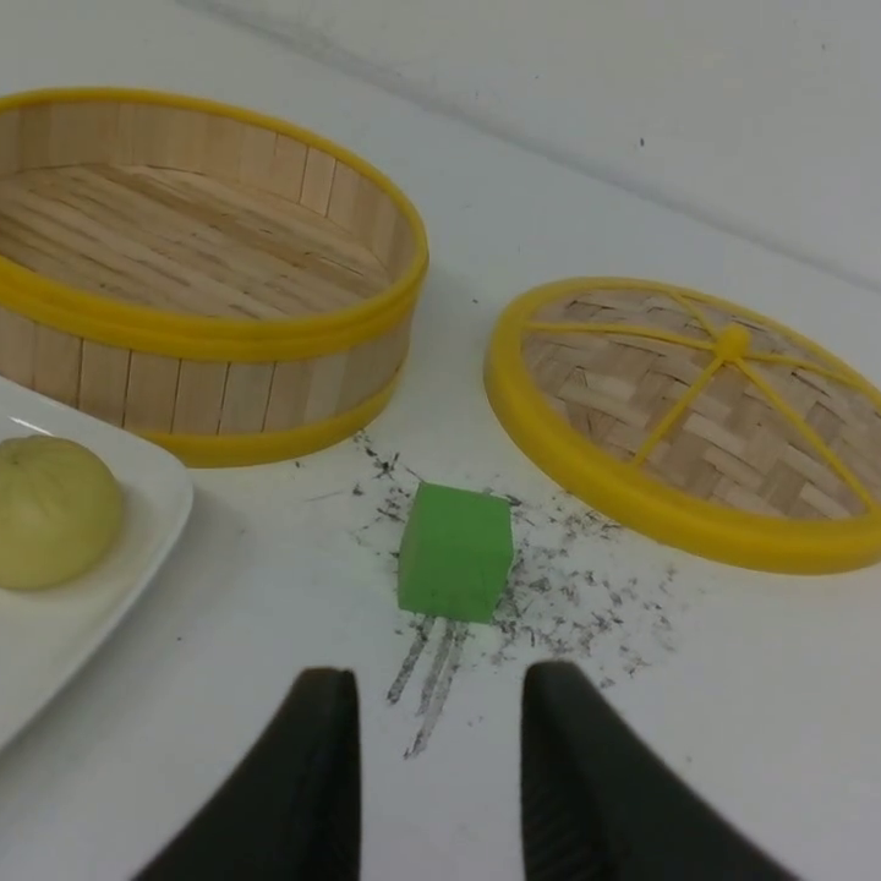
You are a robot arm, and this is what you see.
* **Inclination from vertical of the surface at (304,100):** 90 degrees
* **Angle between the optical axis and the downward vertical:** 55 degrees
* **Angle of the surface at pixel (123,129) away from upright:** 8 degrees
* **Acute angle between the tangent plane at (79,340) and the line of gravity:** 0 degrees
